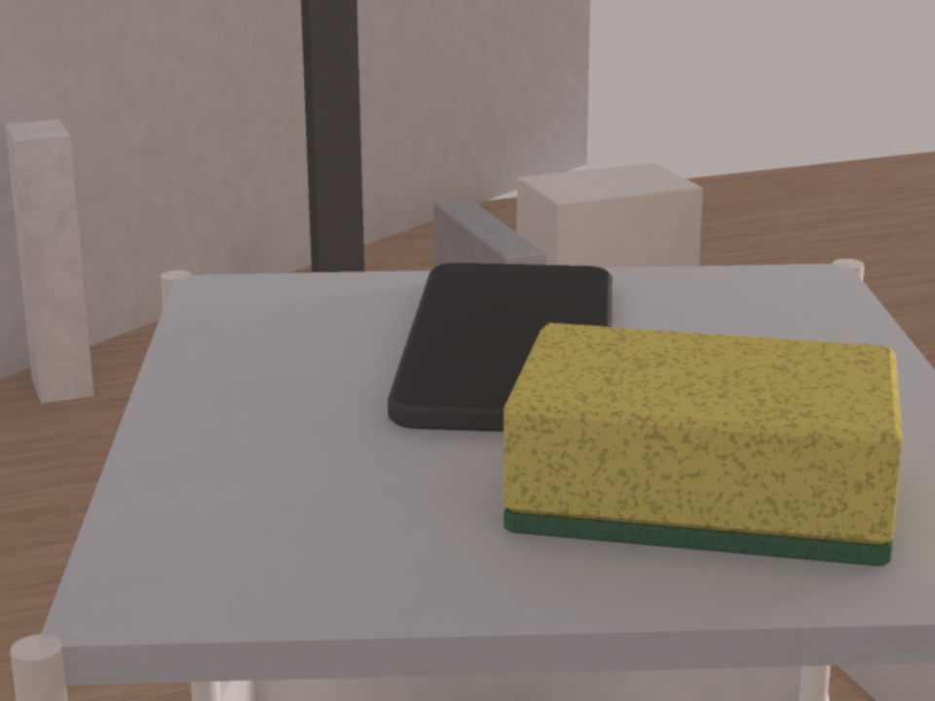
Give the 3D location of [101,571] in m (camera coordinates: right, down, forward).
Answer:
(-0.097, 0.059, 0.446)

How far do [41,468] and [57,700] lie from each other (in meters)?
3.575

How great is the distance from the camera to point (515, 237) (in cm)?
327.8

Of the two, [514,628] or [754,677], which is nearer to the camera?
[514,628]

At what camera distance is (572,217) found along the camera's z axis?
12.222 ft

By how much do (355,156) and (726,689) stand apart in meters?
1.727

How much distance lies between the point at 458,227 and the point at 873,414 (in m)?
2.958

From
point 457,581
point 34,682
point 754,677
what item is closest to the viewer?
point 34,682

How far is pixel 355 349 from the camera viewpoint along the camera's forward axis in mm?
598

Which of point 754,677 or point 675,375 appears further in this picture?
point 754,677

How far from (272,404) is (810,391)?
0.599ft

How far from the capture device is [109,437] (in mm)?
4034

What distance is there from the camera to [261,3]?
4838mm

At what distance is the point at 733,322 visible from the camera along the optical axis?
62.1 cm

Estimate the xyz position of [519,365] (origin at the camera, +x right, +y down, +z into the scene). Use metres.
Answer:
(0.017, 0.005, 0.560)

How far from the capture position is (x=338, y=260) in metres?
2.739

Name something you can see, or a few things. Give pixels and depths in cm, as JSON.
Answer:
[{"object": "phone", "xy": [485, 338], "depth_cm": 58.4}]

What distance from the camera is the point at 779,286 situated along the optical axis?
65.9 cm
